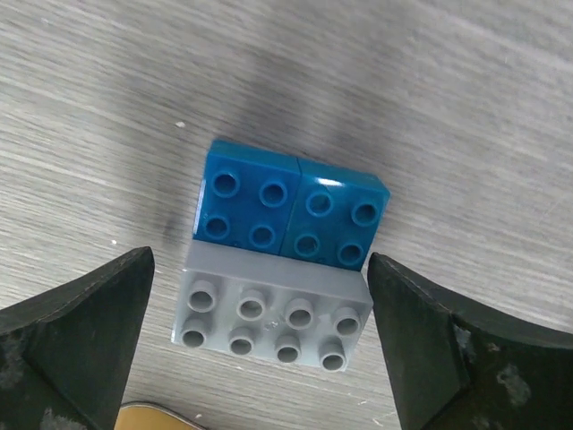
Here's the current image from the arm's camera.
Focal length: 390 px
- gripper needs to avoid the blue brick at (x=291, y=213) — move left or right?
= left
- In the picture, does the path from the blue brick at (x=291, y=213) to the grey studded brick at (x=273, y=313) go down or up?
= down
